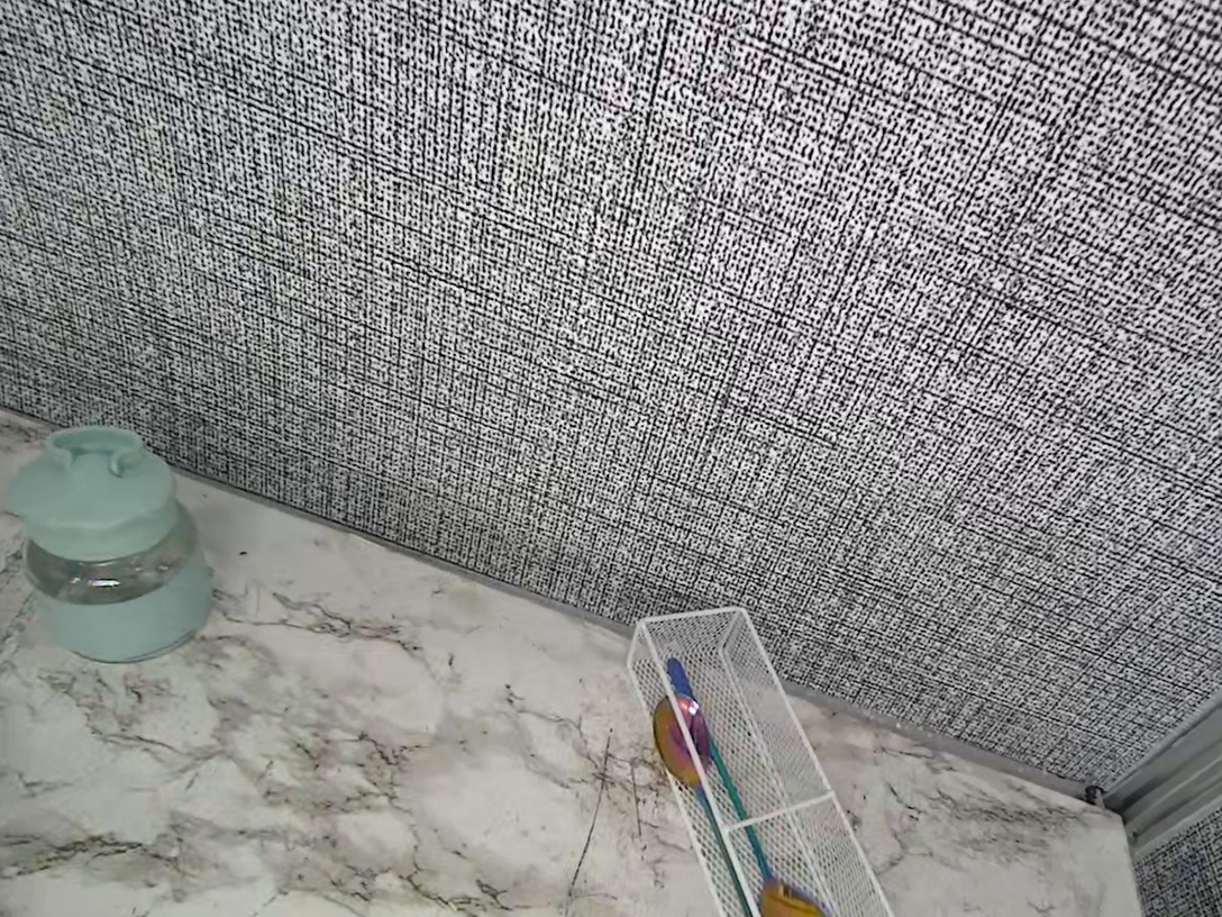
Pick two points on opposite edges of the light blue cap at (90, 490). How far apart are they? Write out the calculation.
Actual size ≈ 7.0 cm
Edge pixels: (86, 427), (96, 560)
Apparent size = √((96 - 86)² + (560 - 427)²) = 133 px
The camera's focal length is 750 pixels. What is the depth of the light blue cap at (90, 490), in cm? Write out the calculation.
Distance = focal length · actual size / apparent size = 750 · 7.0 / 133 = 39.5 cm
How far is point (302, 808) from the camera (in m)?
0.421
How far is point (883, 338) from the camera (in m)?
0.432
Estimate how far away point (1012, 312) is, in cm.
41.0
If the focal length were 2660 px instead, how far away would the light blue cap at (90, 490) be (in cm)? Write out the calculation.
Distance = focal length · actual size / apparent size = 2660 · 7.0 / 133 = 140.0 cm
